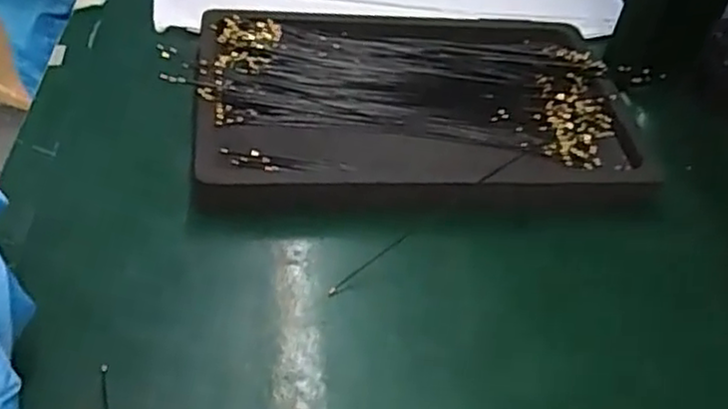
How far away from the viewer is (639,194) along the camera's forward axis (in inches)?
14.89

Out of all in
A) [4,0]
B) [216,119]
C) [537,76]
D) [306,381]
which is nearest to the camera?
[306,381]

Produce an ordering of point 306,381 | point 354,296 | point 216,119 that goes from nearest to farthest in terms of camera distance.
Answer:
point 306,381
point 354,296
point 216,119

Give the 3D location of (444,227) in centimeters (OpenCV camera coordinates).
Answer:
(3.9, 1.1, 35.5)

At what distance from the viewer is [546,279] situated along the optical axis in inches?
13.71

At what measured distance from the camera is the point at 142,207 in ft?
1.186

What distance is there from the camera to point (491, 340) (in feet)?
1.047

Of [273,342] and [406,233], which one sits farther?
[406,233]

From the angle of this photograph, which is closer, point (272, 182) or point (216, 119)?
point (272, 182)

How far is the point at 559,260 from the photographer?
1.172ft

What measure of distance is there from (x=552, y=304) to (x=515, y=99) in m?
0.137

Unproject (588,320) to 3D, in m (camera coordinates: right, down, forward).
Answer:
(0.105, 0.054, 0.340)

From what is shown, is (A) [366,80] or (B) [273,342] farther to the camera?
(A) [366,80]

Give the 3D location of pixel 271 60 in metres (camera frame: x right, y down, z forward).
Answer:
(-0.055, -0.086, 0.428)

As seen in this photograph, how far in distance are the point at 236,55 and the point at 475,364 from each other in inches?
9.08

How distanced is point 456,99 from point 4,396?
0.940 ft

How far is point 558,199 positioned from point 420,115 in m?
0.092

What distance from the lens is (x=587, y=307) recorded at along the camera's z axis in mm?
347

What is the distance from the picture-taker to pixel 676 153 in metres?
0.416

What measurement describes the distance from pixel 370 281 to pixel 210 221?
0.084m

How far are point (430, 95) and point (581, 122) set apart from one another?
88 mm

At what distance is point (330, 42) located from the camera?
44.6cm

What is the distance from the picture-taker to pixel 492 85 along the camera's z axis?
0.432 metres
